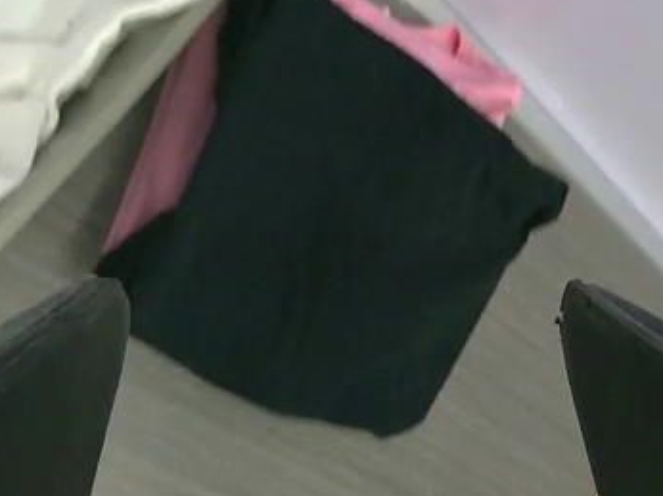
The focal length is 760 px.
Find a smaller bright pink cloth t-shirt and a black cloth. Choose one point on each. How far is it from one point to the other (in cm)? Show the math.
Smaller bright pink cloth t-shirt: at (186, 110), depth: about 37.9 cm
Black cloth: at (340, 240), depth: about 37.4 cm
Difference in the image plane: about 10.1 cm
Depth difference = 37.9 - 37.4 = 0.5 cm
Straight-line distance = sqrt(difference in the image plane^2 + depth difference^2) = sqrt(10.1^2 + 0.5^2) = 10.1 cm
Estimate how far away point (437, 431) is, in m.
0.52
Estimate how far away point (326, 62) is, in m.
0.35
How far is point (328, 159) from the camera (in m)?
0.36
